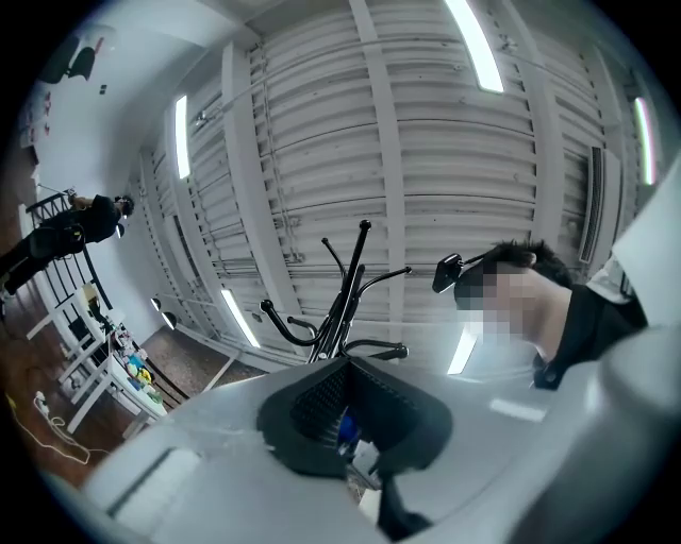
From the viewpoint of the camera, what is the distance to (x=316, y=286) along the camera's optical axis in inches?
91.69

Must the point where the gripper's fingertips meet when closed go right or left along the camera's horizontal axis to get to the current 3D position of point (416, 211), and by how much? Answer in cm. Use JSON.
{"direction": "right", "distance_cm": 70.5}

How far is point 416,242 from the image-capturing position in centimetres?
167.0

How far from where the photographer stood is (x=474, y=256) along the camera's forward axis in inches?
60.77

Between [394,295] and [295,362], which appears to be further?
[295,362]

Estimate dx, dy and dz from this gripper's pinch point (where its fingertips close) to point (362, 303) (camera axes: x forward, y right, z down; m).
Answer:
(2.147, 0.197, 0.307)

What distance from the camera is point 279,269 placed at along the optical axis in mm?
2140

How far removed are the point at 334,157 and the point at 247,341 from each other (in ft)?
13.496

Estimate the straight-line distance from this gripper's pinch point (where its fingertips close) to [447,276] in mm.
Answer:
325

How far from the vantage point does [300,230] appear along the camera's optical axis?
1.959 metres

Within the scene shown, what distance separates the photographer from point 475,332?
1.295m

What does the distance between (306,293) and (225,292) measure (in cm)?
128.2

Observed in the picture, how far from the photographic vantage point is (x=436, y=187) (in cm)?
135.2

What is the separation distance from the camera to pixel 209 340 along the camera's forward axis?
3.627 m

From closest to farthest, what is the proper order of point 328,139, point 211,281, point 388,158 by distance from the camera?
point 388,158 < point 328,139 < point 211,281

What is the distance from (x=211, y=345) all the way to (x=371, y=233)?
5190 mm

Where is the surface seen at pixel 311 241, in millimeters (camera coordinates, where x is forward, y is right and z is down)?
(2002, -472, -471)

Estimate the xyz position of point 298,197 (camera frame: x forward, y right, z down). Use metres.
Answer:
(1.761, -0.596, -0.980)

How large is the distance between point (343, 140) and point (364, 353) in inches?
124.91

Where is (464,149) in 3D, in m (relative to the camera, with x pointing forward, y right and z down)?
(1.087, 1.124, -1.251)

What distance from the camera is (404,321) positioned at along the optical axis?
219.8 cm

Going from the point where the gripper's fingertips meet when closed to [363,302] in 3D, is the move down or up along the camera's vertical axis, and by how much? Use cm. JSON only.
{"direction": "down", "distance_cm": 29.0}

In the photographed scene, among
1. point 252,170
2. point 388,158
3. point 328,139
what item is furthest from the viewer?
point 252,170

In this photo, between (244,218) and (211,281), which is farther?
(211,281)

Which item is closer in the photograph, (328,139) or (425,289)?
(328,139)

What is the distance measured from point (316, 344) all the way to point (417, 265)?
1.769m

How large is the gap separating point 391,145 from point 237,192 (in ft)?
5.713
